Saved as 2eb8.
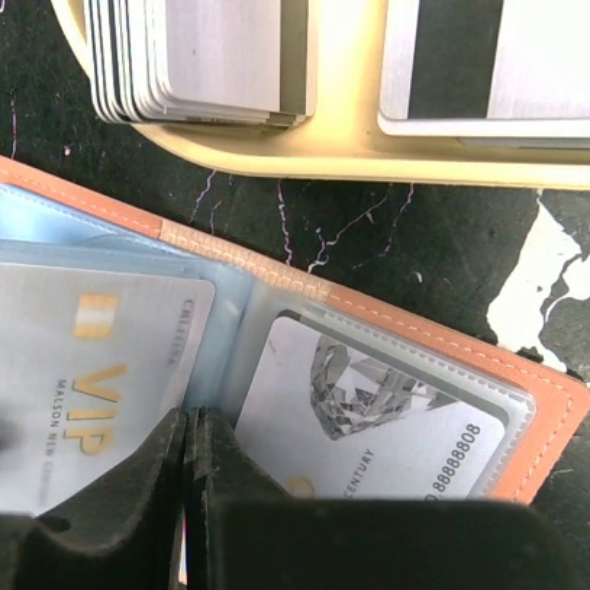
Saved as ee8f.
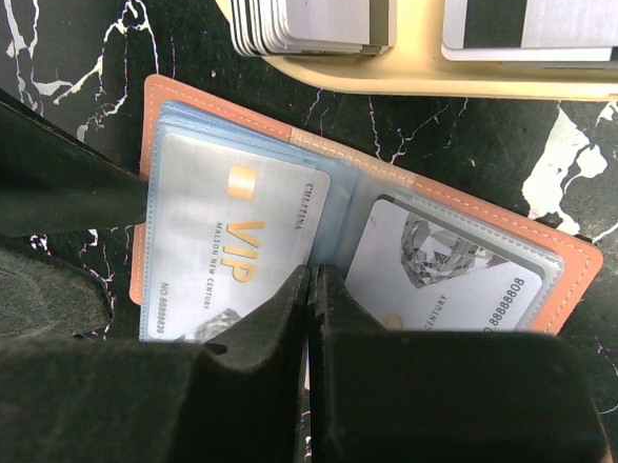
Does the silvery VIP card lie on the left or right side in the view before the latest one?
Left

